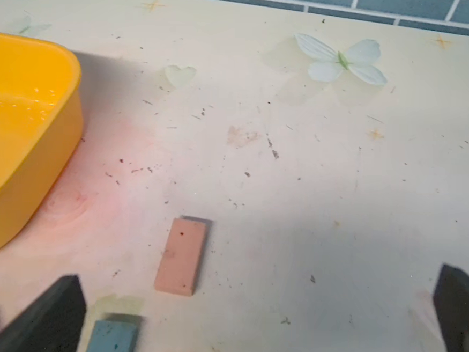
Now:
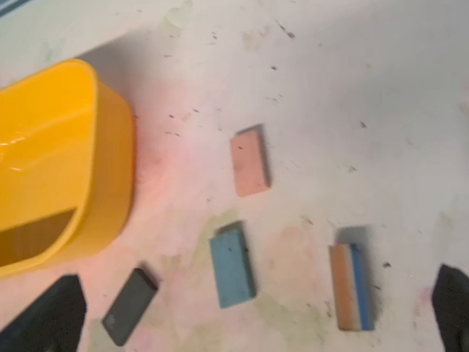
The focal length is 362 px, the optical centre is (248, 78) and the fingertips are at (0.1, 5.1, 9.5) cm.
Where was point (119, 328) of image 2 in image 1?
out of view
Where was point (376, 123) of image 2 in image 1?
[326, 286]
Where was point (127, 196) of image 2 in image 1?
[25, 218]
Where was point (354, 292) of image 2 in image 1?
out of view
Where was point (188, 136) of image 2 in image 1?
[128, 191]
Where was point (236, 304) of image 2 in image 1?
out of view
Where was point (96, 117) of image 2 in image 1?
[53, 118]
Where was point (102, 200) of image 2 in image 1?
out of view
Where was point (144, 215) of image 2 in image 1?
[31, 251]
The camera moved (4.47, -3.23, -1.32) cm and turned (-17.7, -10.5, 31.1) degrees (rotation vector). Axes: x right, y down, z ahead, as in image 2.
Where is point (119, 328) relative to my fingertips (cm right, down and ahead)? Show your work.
Match in image 1: out of view, so can't triangulate
Depth: about 27.5 cm
Right of the camera: about -9.9 cm
Down from the camera: about 17.7 cm
Offset = (right, down, depth) - fingertips = (-9.9, 17.7, 27.5) - (0.1, 5.1, 9.5) = (-10.0, 12.6, 18.0) cm
Between the fingers? no
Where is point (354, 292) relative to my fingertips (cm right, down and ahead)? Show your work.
Match in image 1: out of view, so can't triangulate
Depth: about 21.8 cm
Right of the camera: about 6.4 cm
Down from the camera: about 12.0 cm
Offset = (right, down, depth) - fingertips = (6.4, 12.0, 21.8) - (0.1, 5.1, 9.5) = (6.3, 6.9, 12.3) cm
Between the fingers? no
